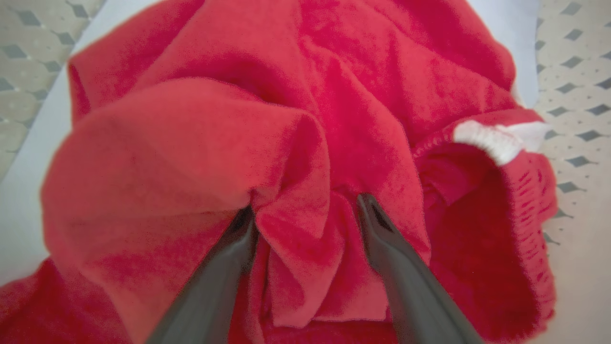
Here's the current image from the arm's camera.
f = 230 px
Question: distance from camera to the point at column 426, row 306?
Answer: 5.9 cm

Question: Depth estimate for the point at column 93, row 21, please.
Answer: 10.0 cm

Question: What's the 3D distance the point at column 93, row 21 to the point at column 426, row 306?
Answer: 17.3 cm

